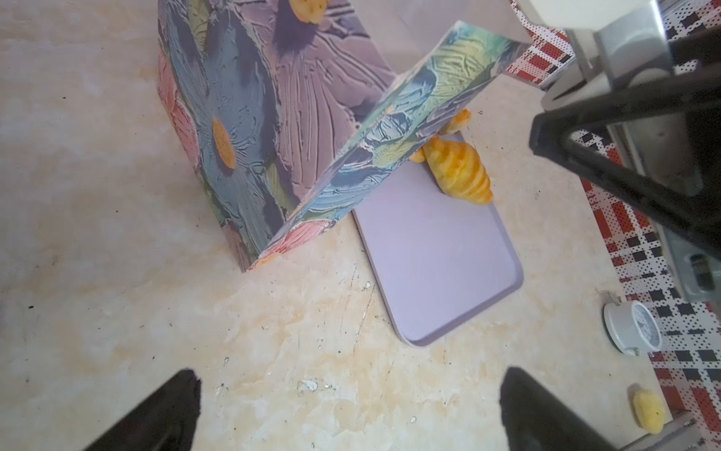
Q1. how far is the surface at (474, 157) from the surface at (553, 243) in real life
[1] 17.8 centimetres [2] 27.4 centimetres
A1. [2]

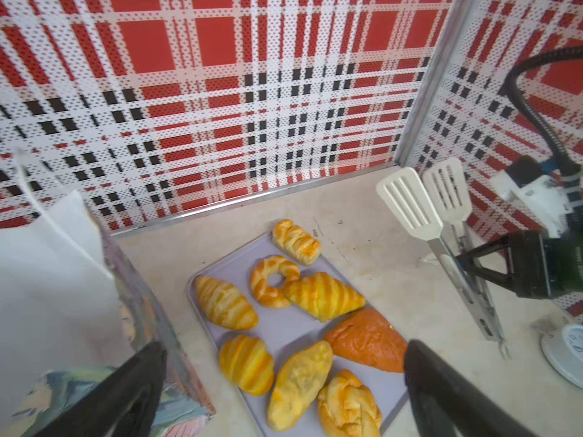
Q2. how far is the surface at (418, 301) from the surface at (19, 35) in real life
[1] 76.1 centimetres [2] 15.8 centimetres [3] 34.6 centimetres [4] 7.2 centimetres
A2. [1]

